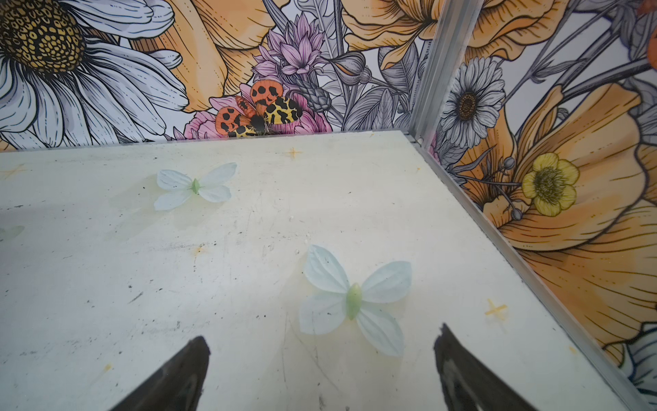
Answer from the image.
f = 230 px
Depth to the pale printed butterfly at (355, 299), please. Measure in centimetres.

Maybe 20.2 cm.

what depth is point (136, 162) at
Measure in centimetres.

I'd say 33.2 cm.

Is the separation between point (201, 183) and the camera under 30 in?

yep

